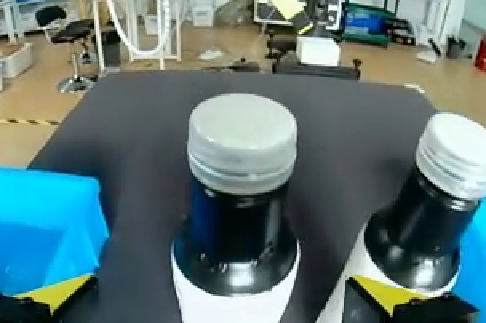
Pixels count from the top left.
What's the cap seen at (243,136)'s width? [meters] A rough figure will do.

0.04 m or so.

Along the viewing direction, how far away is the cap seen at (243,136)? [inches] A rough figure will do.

Somewhere near 4 in.

